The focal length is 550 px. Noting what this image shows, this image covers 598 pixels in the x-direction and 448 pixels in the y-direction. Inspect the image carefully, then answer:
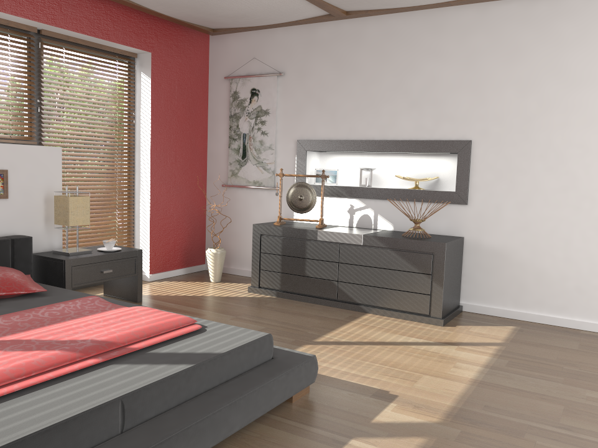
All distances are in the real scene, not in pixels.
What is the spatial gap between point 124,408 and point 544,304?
3.36m

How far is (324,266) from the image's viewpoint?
176 inches

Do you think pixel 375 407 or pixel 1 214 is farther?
pixel 1 214

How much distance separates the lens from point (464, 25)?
4.34 m

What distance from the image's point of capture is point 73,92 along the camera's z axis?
4.54 m

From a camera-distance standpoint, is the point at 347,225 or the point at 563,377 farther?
the point at 347,225

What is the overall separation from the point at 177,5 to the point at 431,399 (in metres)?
3.42

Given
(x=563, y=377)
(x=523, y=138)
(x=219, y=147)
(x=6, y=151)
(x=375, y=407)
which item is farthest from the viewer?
(x=219, y=147)

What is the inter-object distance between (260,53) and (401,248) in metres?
2.47

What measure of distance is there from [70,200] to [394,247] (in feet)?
7.82

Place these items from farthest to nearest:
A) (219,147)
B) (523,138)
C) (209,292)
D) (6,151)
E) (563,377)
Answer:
1. (219,147)
2. (209,292)
3. (523,138)
4. (6,151)
5. (563,377)

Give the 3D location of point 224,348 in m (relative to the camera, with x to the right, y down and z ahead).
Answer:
(-0.32, 0.54, 2.38)

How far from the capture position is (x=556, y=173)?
4.07 metres

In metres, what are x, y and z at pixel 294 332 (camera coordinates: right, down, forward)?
(-0.03, 0.73, 3.70)

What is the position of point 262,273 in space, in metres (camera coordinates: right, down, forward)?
(-0.32, 0.43, 4.80)

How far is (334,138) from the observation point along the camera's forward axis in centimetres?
498

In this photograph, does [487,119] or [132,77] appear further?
[132,77]

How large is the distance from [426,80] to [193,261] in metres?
2.89

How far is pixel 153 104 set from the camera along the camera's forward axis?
5052mm

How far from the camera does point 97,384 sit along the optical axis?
1.94m

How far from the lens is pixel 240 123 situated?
18.0 feet

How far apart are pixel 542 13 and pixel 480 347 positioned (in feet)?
8.10

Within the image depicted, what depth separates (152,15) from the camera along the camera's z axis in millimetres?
4955
